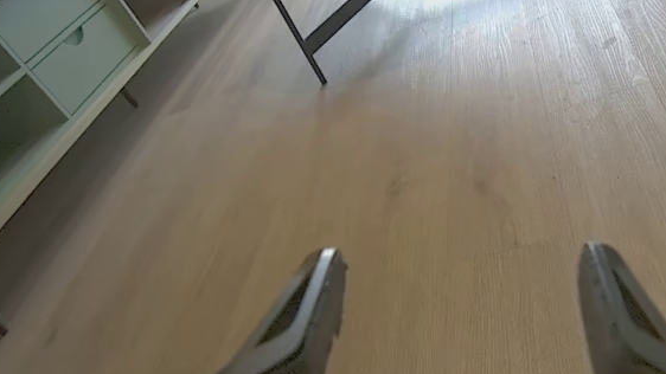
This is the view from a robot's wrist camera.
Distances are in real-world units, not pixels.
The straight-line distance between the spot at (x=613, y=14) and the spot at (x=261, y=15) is 1.4 meters.
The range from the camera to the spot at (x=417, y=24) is 1.5 meters.
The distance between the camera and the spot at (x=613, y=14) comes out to 1.1 meters.
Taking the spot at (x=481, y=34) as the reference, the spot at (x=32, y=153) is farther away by 0.3 meters.
